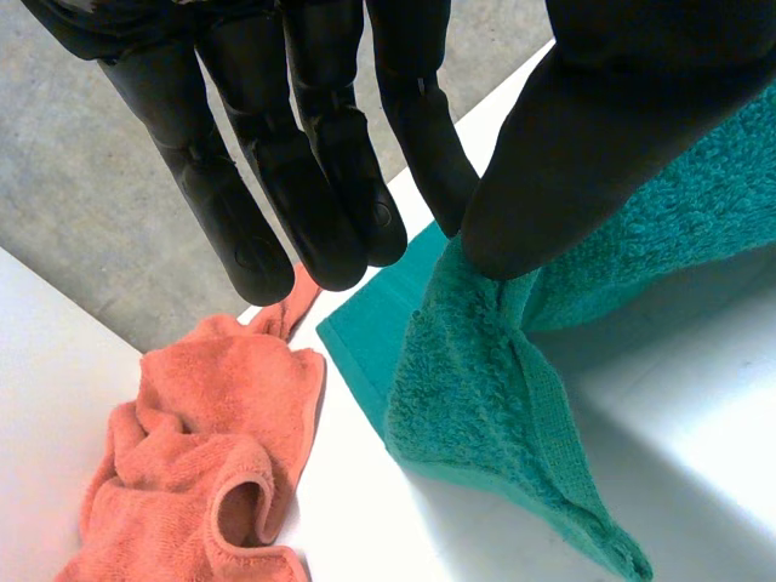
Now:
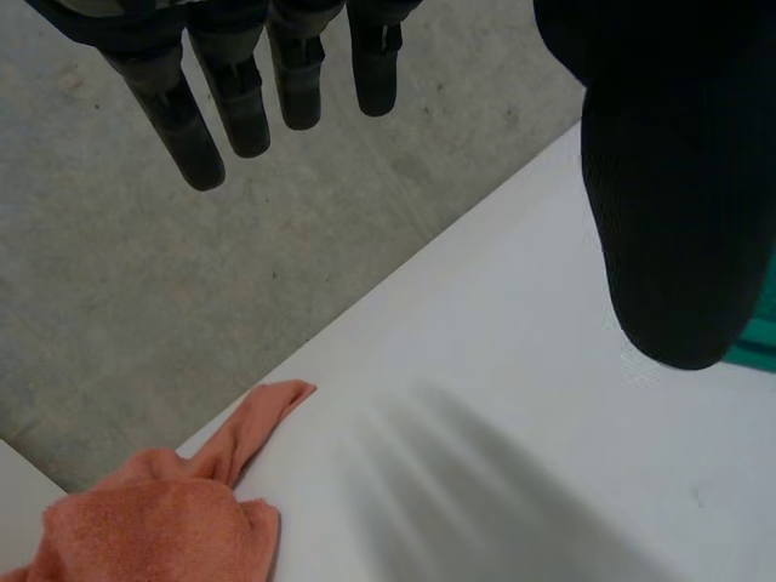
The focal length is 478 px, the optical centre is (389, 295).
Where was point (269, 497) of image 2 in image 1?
[315, 347]
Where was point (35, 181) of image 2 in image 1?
[78, 79]
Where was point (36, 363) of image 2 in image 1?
[106, 250]
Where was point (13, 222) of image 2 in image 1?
[66, 121]
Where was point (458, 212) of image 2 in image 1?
[483, 92]
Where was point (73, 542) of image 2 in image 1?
[166, 380]
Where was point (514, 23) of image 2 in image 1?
out of view
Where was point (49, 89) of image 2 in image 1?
out of view
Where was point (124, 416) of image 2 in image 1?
[184, 295]
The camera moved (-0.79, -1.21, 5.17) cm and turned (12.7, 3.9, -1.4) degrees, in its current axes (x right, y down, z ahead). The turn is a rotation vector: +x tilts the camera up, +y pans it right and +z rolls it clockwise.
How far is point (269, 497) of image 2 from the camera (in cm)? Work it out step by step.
Match in image 1: (315, 347)
Lens distortion: small
Without the rotation = (315, 347) rotated by (-12.7, -3.9, 1.4) degrees = (274, 458)
Shift in y = 458 - 497 = -39 px
Pixels from centre = 458 - 295 = 163 px
Depth = (focal length * move down - pixels from centre * move ahead) / shift = (478 * (-1.21) - 163 * 5.17) / (-39) = (-578.38 - 842.71) / (-39) = -1421.09 / (-39) = 36.4 cm
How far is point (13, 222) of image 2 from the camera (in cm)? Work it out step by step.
Match in image 1: (66, 121)
Lens distortion: small
Without the rotation = (66, 121) rotated by (-12.7, -3.9, 1.4) degrees = (40, 220)
Shift in x = 40 - 13 = 27 px
Pixels from centre = 40 - 389 = -349 px
Depth = (focal length * move right - pixels from centre * move ahead) / shift = (478 * (-0.79) - (-349) * 5.17) / 27 = (-377.62 - (-1804.33)) / 27 = 1426.71 / 27 = 52.8 cm
